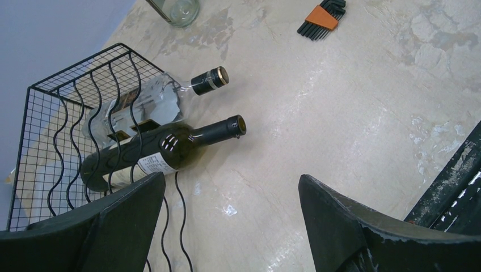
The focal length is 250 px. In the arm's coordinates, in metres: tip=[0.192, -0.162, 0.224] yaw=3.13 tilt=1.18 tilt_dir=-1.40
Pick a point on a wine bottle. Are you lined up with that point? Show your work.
Wine bottle: pixel (174, 141)
Where the gripper would land if it went straight down: (299, 197)
Error right in the picture ≈ -0.160 m
Error up in the picture ≈ 0.077 m
Picture right, in the arm's axes = (cos(yaw), sin(yaw)) = (cos(3.13), sin(3.13)) = (-1.000, 0.012)
Picture up, in the arm's axes = (-sin(yaw), cos(yaw)) = (-0.012, -1.000)
Move = error right * picture right + error up * picture up = -0.160 * (-1.000, 0.012) + 0.077 * (-0.012, -1.000) = (0.159, -0.079) m
Goal = tip + move = (0.192, -0.162) + (0.159, -0.079) = (0.351, -0.241) m
Distance to move = sqrt(0.159^2 + (-0.079)^2) = 0.178 m
Lined up (within 0.02 m)? 0.178 >= 0.02, so no
